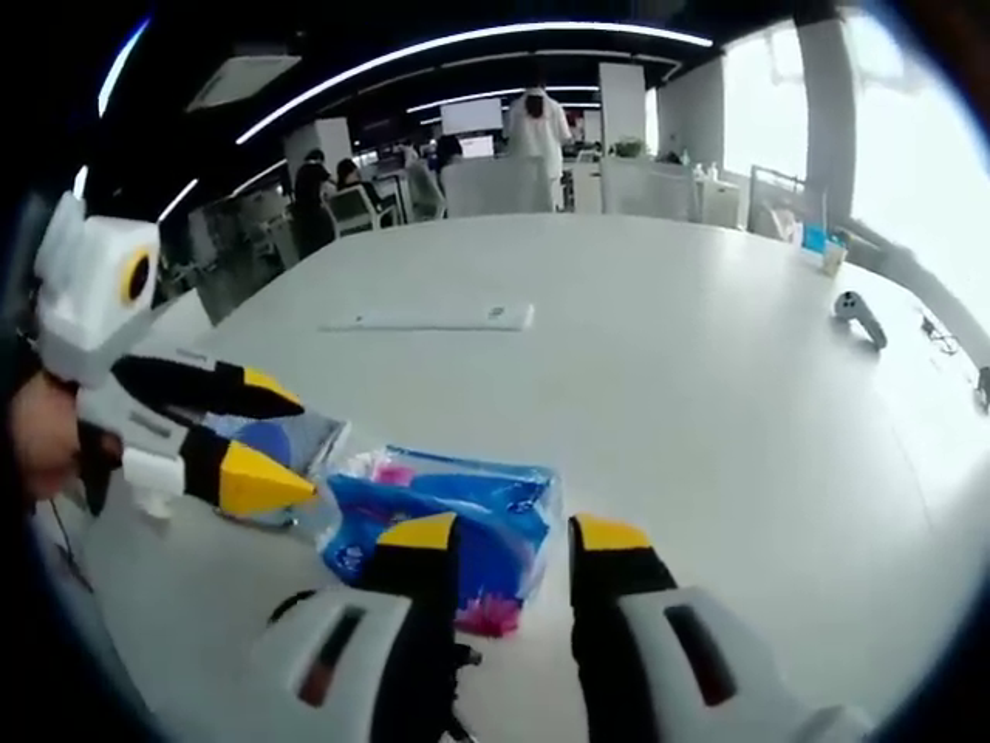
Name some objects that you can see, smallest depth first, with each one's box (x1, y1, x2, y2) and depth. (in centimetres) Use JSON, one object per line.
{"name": "blue plastic package", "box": [322, 446, 560, 636], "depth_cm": 16.5}
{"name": "office chair", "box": [602, 158, 698, 221], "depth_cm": 110.3}
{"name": "office chair", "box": [442, 156, 554, 217], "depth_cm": 116.6}
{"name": "office chair", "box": [328, 184, 394, 237], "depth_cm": 224.1}
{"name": "office chair", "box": [407, 161, 446, 221], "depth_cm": 246.5}
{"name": "office chair", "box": [260, 214, 300, 269], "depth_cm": 299.4}

